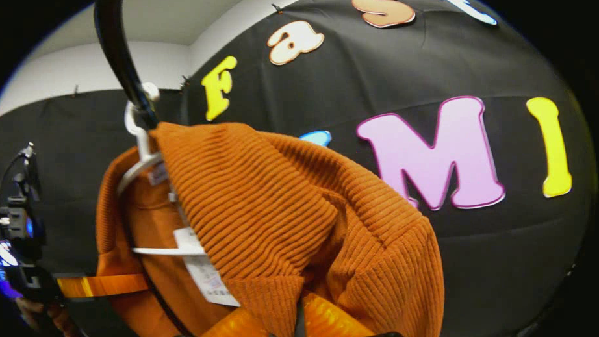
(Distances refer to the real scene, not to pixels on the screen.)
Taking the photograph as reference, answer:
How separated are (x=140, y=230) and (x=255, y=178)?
0.176 metres

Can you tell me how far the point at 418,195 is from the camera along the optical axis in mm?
471

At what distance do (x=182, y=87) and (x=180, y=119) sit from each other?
28.6 cm

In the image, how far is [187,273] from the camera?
0.524 feet

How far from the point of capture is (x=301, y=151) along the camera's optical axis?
0.404 ft

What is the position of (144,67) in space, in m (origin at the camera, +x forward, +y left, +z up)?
(1.282, 1.363, 1.129)

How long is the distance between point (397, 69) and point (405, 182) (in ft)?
1.198

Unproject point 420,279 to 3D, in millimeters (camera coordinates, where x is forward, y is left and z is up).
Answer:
(90, -73, -70)

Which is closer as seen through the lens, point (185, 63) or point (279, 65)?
point (279, 65)

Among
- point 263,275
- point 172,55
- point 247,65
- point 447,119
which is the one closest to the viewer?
point 263,275

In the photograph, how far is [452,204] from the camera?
0.416 metres

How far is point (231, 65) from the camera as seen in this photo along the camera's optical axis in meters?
0.868

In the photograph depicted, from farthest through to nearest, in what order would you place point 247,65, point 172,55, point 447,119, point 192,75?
point 172,55
point 192,75
point 247,65
point 447,119

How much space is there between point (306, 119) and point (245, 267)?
62.3 centimetres

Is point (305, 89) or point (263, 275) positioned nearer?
point (263, 275)

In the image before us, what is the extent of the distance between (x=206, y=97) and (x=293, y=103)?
58.0 centimetres

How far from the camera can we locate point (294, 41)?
2.222 ft

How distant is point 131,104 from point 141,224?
5.96 inches

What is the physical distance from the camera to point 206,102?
97.5 cm

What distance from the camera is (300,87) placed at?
0.671 metres

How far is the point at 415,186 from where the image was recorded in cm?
47.6

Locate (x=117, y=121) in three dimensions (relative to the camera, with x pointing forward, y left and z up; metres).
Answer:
(0.855, 1.061, 0.373)
